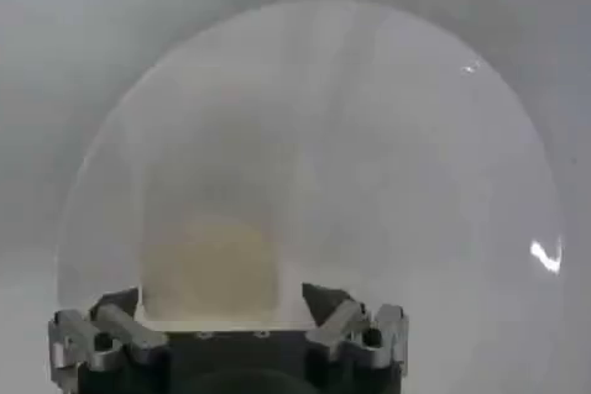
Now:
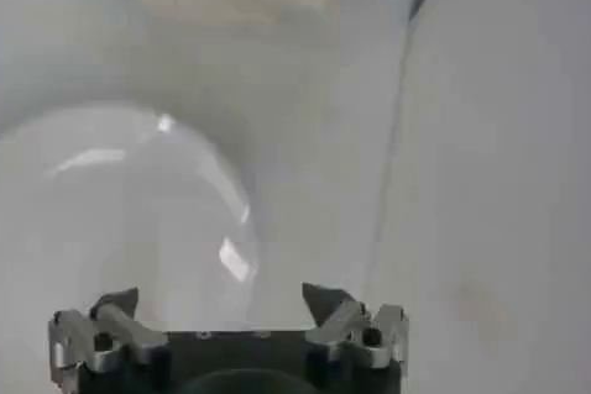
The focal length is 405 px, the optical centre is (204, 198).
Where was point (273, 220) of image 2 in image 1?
[571, 183]
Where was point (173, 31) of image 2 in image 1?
out of view
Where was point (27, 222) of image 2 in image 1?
[193, 217]
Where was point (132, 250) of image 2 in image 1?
[354, 249]
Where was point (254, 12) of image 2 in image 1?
out of view
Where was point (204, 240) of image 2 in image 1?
[465, 224]
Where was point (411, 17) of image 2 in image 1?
out of view
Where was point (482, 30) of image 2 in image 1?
out of view
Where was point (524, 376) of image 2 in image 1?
out of view
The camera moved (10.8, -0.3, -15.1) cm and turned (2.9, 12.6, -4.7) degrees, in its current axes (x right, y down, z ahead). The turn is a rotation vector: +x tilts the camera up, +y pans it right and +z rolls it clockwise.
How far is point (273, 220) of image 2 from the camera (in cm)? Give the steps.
In image 1: (571, 183)
Lens distortion: too large to triangulate
Estimated depth ~ 47.9 cm
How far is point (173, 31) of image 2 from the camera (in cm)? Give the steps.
In image 1: out of view, so can't triangulate
Estimated depth ~ 42.6 cm
